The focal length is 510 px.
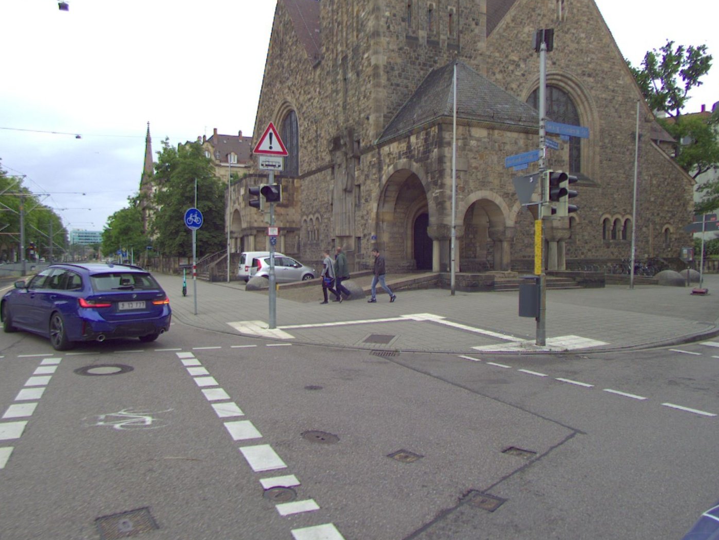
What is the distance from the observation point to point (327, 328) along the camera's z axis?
37.7 ft

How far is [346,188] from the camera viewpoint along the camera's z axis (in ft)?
91.0

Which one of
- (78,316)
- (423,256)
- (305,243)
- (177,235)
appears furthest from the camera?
(177,235)

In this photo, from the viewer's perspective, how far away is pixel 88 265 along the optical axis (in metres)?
7.98

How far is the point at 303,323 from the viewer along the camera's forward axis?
1223cm

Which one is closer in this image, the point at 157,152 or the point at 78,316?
the point at 78,316

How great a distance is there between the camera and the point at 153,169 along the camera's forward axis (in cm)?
5155

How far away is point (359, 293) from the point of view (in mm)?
17792

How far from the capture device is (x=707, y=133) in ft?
187

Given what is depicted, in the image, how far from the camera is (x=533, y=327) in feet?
39.0

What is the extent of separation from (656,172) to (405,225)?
2385 cm

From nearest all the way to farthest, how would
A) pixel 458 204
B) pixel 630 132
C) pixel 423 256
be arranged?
pixel 458 204 → pixel 423 256 → pixel 630 132

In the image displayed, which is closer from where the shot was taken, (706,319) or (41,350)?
(41,350)

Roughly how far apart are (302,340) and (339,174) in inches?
759

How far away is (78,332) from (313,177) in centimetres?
2595

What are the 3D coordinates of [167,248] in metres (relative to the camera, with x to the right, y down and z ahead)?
(-17.39, -1.86, 44.91)

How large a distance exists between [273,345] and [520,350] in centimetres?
444

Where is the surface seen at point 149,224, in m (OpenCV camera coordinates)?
(-20.06, -4.17, 47.26)

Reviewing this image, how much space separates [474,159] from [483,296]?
22.0 feet

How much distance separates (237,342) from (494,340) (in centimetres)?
500

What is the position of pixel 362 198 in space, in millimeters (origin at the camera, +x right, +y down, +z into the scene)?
(84, -3635, 27004)

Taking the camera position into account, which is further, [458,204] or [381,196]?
[381,196]

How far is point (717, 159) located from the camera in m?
59.0
